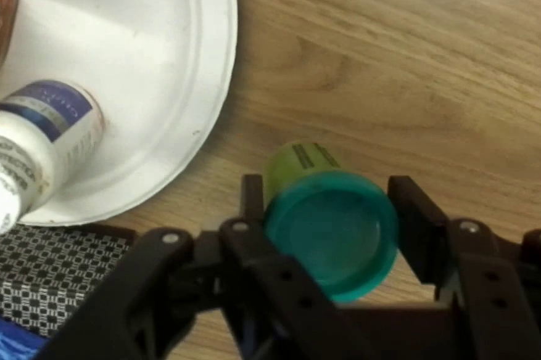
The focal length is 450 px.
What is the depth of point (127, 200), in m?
0.240
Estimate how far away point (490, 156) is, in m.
0.245
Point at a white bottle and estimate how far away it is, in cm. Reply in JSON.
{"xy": [16, 151], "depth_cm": 17.2}
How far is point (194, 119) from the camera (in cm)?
22.0
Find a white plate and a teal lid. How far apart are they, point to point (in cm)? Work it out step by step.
White plate: pixel (126, 23), depth ~ 22.3 cm
Teal lid: pixel (332, 214), depth ~ 15.9 cm
Offset across the image ~ 12.2 cm
Depth offset = 22.3 - 15.9 = 6.4 cm
Total distance = sqrt(offset across the image**2 + depth offset**2) = sqrt(12.2**2 + 6.4**2) = 13.8 cm
